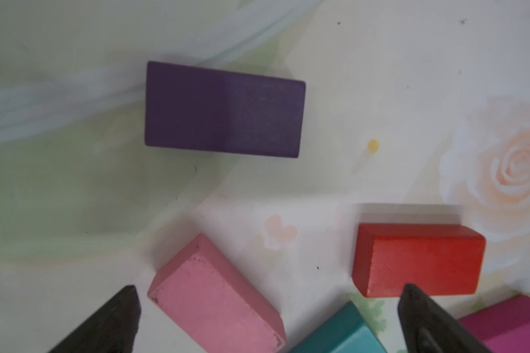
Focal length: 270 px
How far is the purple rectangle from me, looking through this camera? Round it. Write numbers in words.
ten centimetres

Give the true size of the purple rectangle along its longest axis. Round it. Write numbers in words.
six centimetres

